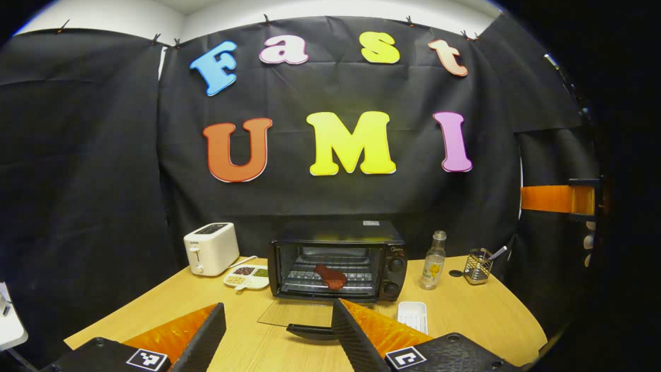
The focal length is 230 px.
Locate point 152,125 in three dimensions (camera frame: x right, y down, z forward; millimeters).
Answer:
(-775, -352, 754)

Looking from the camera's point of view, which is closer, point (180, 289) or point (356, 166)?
point (180, 289)

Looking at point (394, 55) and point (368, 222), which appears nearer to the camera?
point (368, 222)

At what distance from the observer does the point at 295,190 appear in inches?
34.57

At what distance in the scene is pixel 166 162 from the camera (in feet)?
2.631

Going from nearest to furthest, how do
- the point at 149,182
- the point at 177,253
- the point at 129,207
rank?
the point at 129,207 → the point at 149,182 → the point at 177,253

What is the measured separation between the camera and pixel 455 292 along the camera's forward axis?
503 millimetres

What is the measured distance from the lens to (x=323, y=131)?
35.37 inches

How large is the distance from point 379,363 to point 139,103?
1.178m

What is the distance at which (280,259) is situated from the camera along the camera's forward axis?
20.44 inches

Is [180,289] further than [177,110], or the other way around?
[177,110]

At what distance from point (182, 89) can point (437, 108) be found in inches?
46.13

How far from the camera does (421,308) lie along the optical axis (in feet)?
1.356

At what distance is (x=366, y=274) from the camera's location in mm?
563

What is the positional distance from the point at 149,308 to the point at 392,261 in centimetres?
63.8

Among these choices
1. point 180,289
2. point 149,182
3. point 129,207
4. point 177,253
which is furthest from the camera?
point 177,253

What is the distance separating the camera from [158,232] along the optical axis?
2.481 ft

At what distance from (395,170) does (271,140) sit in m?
0.518

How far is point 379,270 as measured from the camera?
1.552 feet

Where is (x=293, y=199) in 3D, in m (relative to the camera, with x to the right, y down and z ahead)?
(-0.145, 0.058, 0.874)

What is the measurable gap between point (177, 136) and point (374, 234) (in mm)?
917

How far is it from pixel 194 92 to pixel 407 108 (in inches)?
38.77

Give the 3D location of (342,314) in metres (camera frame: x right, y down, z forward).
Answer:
(0.012, 0.091, 0.121)
